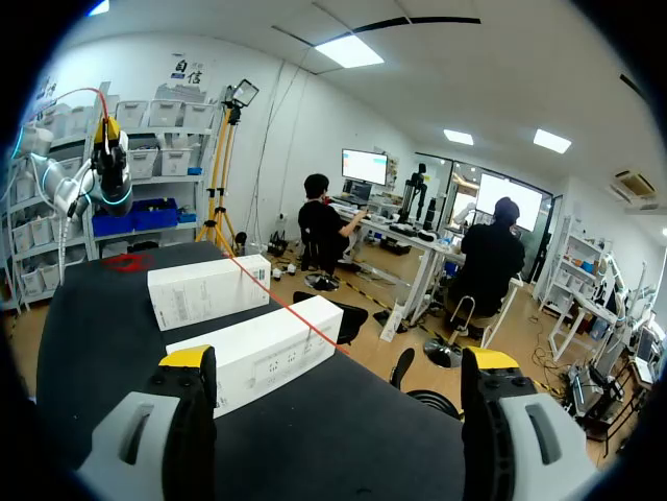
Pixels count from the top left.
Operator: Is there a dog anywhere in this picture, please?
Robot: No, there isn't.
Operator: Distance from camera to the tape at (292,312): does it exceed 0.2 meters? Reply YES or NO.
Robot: YES
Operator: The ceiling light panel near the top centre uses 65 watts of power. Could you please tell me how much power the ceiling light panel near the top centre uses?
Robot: The ceiling light panel near the top centre uses 65 watts.
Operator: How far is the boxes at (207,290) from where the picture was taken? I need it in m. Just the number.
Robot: 0.38
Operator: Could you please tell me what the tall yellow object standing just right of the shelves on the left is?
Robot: It is a yellow tripod stand with a lamp mounted on top.
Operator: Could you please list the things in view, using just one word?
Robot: Boxes
